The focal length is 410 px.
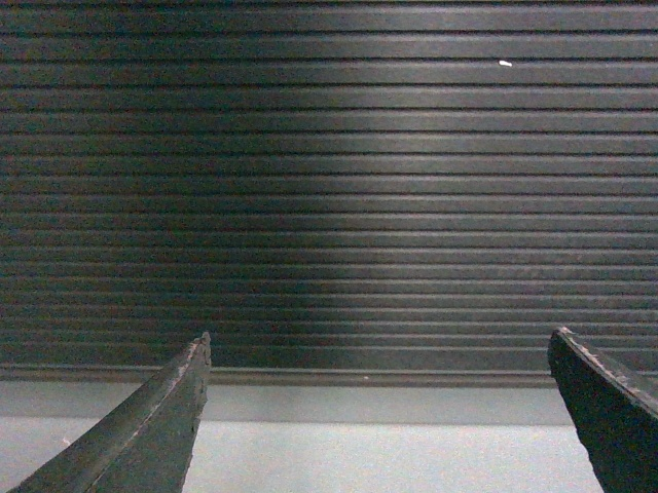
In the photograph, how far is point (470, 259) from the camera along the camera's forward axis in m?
0.490

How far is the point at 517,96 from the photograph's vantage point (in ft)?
1.288

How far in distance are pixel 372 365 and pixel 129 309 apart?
0.336 meters

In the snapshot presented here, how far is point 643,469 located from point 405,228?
41.0 cm

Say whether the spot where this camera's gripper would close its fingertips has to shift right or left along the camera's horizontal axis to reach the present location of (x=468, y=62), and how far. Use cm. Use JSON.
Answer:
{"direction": "right", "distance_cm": 11.4}

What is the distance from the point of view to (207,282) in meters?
0.511

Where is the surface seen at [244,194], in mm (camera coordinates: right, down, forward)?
(-102, -66, 454)

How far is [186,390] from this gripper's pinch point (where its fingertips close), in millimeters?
44

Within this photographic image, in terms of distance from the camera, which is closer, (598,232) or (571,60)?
(571,60)

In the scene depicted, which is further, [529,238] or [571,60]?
[529,238]

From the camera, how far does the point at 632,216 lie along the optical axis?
0.458 m

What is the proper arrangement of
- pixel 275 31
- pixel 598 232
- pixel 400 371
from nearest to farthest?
pixel 275 31 < pixel 598 232 < pixel 400 371

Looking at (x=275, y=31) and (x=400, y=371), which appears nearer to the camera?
(x=275, y=31)

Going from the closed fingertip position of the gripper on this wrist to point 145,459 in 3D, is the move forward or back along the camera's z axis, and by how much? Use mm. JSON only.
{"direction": "back", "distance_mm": 29}

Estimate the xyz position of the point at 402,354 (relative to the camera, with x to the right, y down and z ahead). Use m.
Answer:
(0.092, 0.139, 0.571)

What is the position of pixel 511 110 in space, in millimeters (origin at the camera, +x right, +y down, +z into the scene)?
(172, -142, 402)

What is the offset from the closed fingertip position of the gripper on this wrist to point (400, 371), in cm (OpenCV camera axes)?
(8.2, 14.4, 48.6)

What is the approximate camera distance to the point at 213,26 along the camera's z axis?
37.2cm

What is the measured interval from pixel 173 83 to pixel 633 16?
42.2 centimetres

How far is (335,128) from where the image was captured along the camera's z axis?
1.354 feet

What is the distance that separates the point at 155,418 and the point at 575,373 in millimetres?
85

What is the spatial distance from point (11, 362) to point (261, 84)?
1.797 ft

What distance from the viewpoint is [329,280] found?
50.9 centimetres

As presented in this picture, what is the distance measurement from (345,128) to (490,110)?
0.471ft

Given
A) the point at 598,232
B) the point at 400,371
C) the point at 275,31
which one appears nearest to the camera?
the point at 275,31

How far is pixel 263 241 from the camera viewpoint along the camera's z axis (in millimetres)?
479

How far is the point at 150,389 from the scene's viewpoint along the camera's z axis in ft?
0.264
